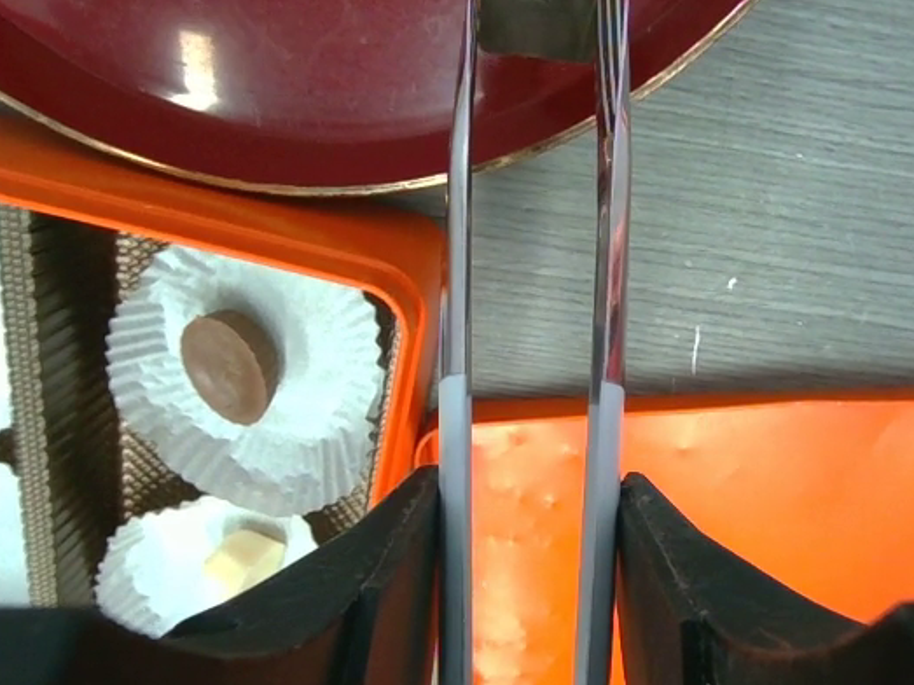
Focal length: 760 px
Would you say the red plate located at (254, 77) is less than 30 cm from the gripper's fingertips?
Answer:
yes
